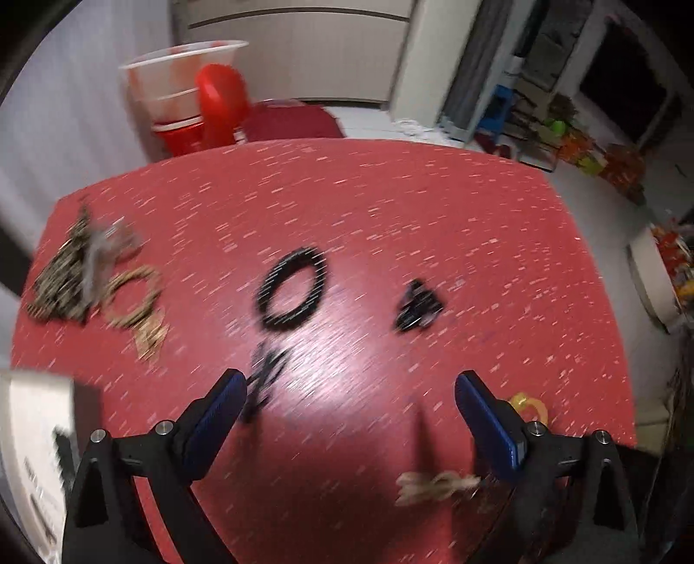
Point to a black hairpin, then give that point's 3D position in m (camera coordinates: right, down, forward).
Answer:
(265, 378), at (-0.051, 0.050, 0.155)

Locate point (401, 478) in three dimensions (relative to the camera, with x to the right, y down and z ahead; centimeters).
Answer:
(3.3, 11.3, 13.8)

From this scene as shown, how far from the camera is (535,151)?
1.509m

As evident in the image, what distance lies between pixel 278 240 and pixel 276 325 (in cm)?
6.8

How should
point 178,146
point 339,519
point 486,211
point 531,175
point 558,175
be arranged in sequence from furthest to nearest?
1. point 558,175
2. point 178,146
3. point 531,175
4. point 486,211
5. point 339,519

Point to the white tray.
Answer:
[31,417]

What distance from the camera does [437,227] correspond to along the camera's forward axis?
225mm

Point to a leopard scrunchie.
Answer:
(65, 269)

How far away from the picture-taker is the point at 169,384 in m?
0.143

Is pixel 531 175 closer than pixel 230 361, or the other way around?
pixel 230 361

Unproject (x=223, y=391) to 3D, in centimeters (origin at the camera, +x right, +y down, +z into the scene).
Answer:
(-4.8, 3.6, 9.0)

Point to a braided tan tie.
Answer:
(135, 300)

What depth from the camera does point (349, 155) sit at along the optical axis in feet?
0.838

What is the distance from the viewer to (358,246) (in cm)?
20.4

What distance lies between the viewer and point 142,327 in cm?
15.3

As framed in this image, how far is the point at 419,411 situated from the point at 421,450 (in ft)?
0.088

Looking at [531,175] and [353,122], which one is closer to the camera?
[531,175]

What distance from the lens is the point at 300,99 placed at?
3.889 ft

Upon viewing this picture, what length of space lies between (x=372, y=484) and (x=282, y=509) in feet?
0.191

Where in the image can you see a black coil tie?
(293,289)

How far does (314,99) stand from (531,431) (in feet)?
5.390

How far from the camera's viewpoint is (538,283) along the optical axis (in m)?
0.217
